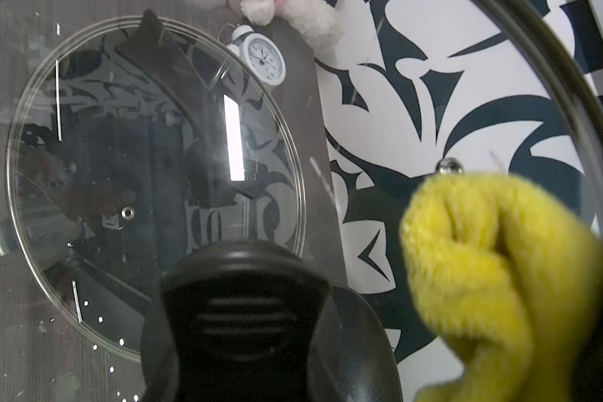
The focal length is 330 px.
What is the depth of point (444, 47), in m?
0.53
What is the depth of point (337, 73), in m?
0.68
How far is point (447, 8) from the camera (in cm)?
53.1
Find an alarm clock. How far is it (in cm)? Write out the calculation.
Position in the image: (252, 45)
Endpoints: (235, 29), (284, 79)
Apparent size = sqrt((284 - 235)**2 + (79 - 29)**2) = 70 px
Real size ~ 10.3 cm
Distance from the camera = focal length * real size / apparent size = 330 * 10.3 / 70 = 48.6 cm
